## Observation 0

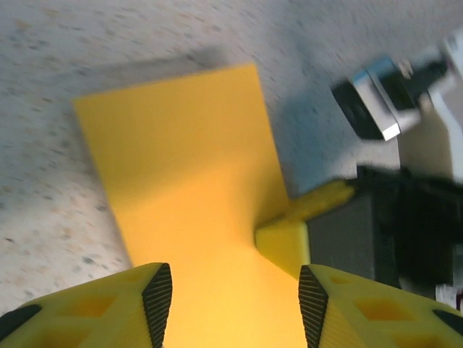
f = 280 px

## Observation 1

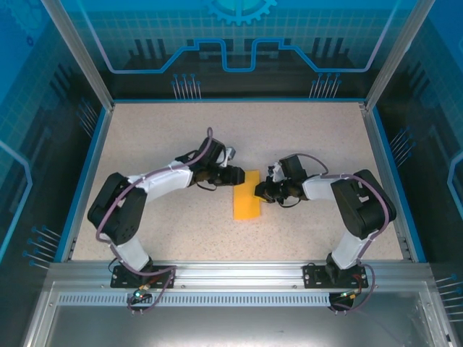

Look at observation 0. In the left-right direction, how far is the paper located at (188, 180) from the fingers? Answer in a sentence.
It's 0.026 m to the left.
